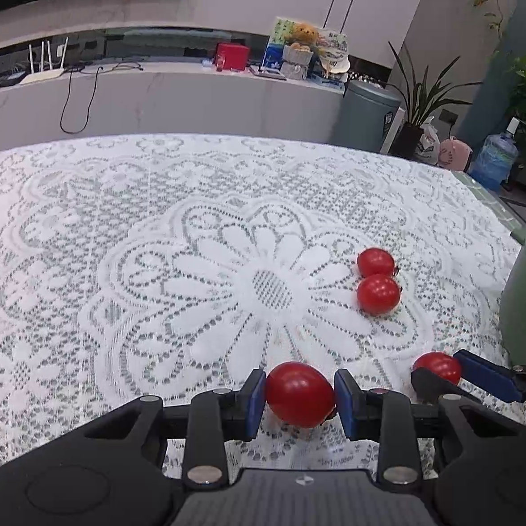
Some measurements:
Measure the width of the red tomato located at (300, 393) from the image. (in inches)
about 1.4 inches
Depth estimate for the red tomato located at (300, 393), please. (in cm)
about 14.6 centimeters
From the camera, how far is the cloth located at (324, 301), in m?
about 0.247 meters
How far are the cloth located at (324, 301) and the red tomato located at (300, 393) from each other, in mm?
about 111 millimeters
